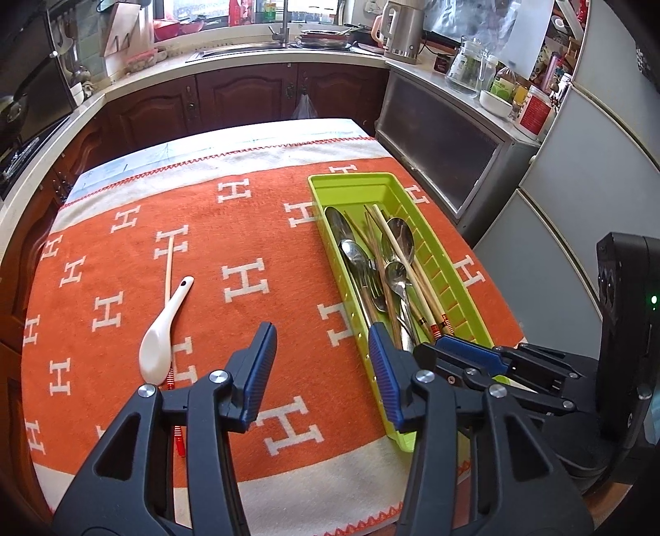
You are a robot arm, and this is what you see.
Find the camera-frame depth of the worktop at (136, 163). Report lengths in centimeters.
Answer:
37.2 cm
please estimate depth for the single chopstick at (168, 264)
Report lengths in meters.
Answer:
0.249 m
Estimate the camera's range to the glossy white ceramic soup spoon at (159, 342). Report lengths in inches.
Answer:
7.2 in
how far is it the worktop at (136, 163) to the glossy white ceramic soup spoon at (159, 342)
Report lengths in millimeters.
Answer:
389 mm
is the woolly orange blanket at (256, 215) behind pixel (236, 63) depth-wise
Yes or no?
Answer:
No
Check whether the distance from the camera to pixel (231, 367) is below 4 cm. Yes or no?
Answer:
No
